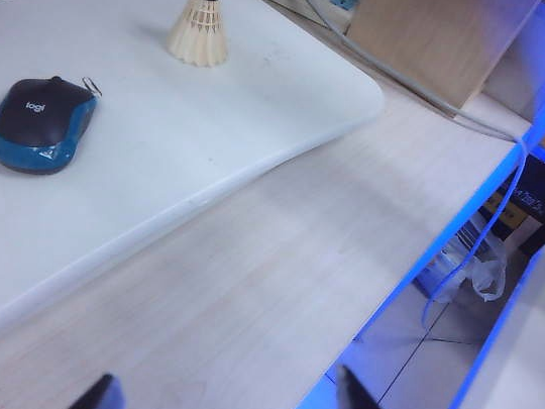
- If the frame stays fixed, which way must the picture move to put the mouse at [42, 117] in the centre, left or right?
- Right.
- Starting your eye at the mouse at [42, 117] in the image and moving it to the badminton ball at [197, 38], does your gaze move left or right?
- Right.
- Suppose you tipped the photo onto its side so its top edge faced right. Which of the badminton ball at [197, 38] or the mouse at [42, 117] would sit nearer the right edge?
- The badminton ball.
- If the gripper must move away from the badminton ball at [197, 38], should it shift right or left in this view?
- Right.
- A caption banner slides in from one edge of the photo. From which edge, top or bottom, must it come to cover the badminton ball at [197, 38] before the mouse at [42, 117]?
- Top.
